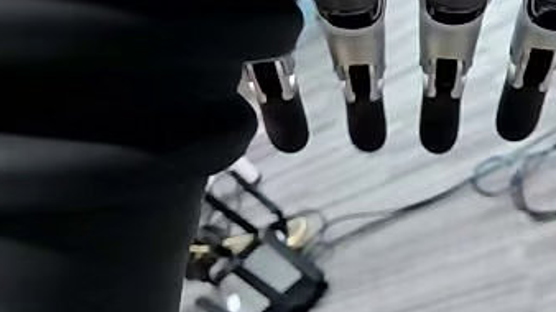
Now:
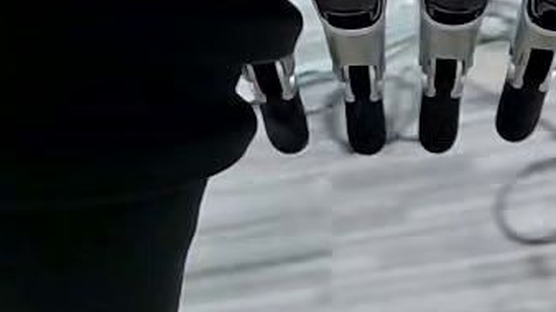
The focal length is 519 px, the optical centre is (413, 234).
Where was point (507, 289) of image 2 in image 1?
out of view
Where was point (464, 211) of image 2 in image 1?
out of view
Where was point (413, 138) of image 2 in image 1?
out of view
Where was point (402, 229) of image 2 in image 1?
out of view
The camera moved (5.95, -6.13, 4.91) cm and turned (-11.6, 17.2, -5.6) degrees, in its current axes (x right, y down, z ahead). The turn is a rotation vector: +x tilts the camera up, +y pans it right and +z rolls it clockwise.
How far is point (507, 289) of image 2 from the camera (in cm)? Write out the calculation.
Same point in image 1: out of view, so can't triangulate
Depth by eye: about 65.5 cm
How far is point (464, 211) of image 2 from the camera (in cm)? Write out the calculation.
Same point in image 1: out of view, so can't triangulate
Depth by eye: about 71.8 cm
